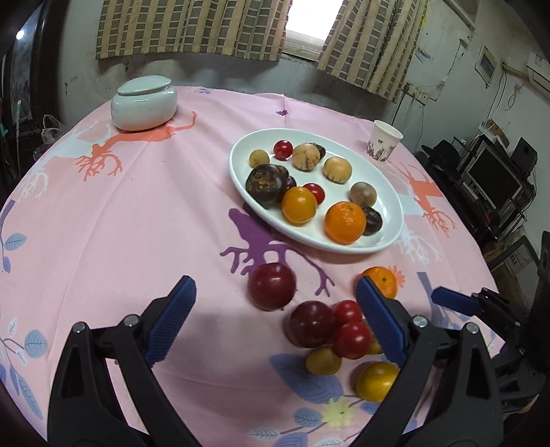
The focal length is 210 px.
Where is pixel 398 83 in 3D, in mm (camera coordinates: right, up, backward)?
(595, 652, -735)

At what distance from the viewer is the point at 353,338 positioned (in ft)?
0.413

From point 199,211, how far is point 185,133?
7.24 inches

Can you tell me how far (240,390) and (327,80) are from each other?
1.135m

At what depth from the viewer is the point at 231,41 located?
566 millimetres

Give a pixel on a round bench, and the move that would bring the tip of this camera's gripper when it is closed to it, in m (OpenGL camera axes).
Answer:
[138, 223], offset (-0.140, 0.029, -0.055)

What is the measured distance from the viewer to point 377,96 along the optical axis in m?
0.909

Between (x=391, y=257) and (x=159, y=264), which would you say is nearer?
(x=159, y=264)

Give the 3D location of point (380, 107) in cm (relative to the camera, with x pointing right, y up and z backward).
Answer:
(58.6, 61.8, -95.7)

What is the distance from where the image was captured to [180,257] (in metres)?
0.178

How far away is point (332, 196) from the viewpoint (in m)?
0.288

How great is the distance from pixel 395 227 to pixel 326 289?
13.4cm

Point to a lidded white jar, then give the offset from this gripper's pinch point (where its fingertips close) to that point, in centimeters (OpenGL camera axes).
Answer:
(144,103), offset (-21.8, 22.7, -13.6)

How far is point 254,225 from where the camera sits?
0.697 ft

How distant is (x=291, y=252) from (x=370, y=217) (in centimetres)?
11.3

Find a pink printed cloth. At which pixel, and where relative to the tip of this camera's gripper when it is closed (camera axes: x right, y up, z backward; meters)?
[172,172], offset (-0.132, 0.094, -0.115)

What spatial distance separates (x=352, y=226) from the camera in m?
0.208

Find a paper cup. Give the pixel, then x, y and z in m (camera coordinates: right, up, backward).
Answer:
[383, 144], at (0.225, 0.153, -0.380)

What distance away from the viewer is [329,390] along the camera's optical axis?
127 millimetres

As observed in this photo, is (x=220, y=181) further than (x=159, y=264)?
Yes
